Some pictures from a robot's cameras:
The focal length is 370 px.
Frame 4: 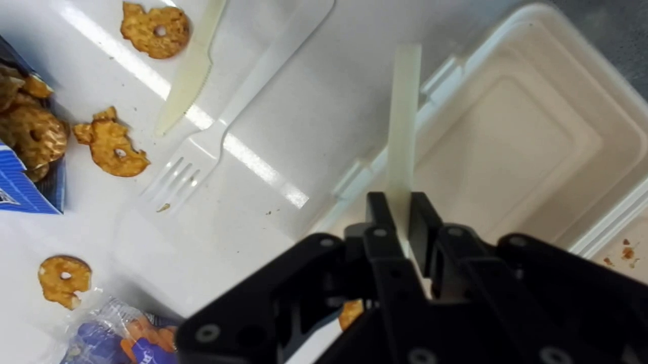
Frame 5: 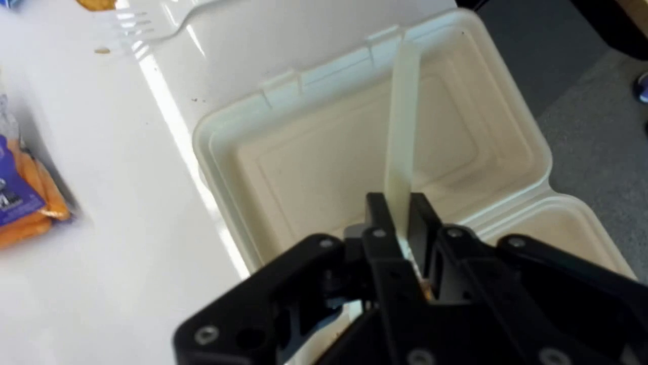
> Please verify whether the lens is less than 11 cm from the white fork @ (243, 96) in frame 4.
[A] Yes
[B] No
B
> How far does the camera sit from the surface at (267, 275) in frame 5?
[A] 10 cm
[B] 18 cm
A
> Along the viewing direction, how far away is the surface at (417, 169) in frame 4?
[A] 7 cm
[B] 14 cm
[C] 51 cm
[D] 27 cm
D
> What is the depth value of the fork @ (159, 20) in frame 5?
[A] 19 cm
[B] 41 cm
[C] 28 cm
C
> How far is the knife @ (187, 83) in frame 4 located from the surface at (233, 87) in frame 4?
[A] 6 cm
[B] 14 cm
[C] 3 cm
C
